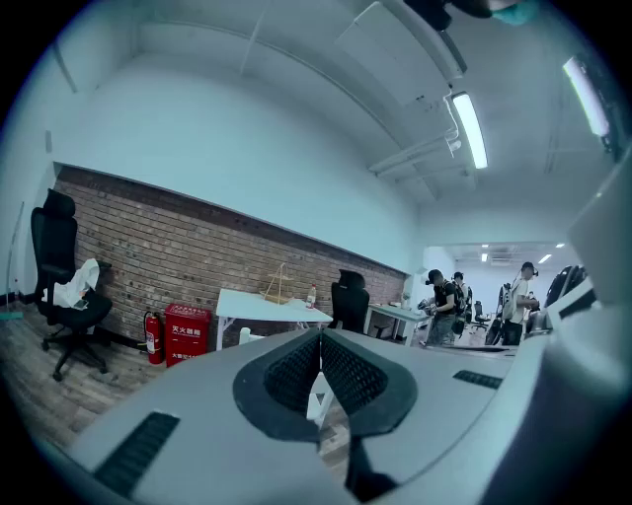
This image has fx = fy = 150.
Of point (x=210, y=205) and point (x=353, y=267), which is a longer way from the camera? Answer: point (x=353, y=267)
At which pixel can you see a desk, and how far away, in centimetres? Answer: (x=268, y=307), 103 cm
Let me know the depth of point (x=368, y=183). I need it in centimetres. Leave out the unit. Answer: 202
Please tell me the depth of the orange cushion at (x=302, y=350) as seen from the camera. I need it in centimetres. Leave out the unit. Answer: Not visible
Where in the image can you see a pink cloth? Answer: Not in view
